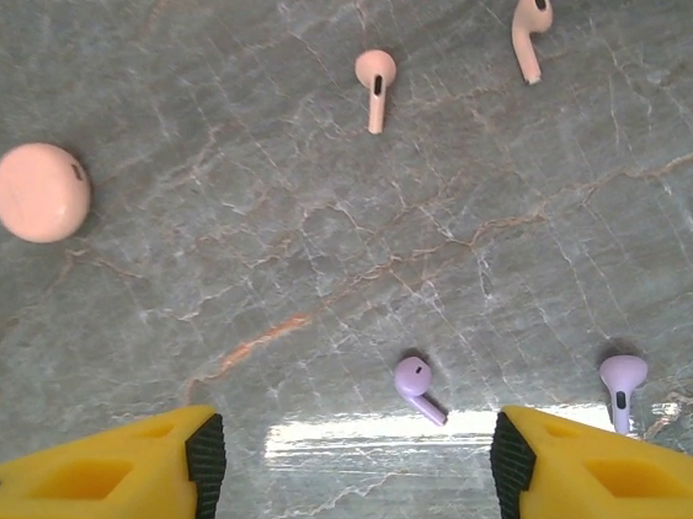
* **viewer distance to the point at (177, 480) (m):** 0.07
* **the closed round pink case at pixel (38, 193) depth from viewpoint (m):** 0.23
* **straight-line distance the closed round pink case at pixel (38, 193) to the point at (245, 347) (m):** 0.12
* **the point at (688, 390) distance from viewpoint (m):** 0.18
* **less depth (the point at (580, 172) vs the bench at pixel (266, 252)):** point at (580, 172)
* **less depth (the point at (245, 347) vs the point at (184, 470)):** point at (184, 470)
